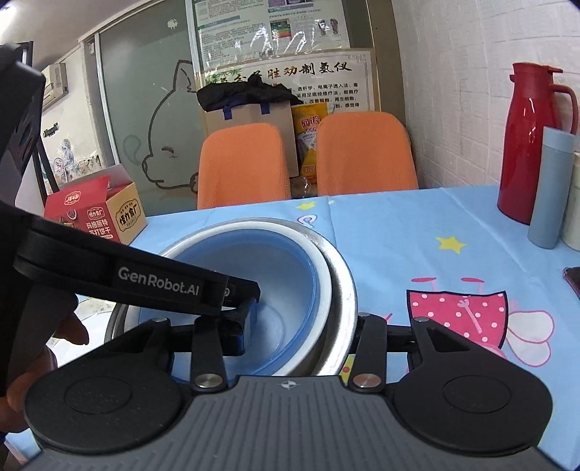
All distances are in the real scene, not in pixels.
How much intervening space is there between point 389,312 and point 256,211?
35.5 cm

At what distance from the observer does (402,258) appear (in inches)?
13.19

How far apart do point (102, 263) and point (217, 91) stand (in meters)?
1.310

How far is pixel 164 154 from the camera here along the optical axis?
1494mm

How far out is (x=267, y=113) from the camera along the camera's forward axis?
1.153 m

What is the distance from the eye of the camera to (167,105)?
1344mm

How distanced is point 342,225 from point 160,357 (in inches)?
15.68

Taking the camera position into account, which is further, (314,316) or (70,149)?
(70,149)

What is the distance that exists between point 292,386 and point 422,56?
4.039ft

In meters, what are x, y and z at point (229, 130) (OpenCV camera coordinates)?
(-0.231, -0.402, 0.956)

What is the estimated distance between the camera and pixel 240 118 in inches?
45.51

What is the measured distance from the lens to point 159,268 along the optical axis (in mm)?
79

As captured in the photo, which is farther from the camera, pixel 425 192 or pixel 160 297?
pixel 425 192

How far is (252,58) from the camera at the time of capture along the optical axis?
3.859 ft

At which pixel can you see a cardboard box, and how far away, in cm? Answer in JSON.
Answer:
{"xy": [98, 210], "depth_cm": 42.5}

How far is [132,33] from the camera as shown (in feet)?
3.608

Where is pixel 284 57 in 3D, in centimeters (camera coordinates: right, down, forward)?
(-2.9, -91.3, 116.4)

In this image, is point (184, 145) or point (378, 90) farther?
point (184, 145)
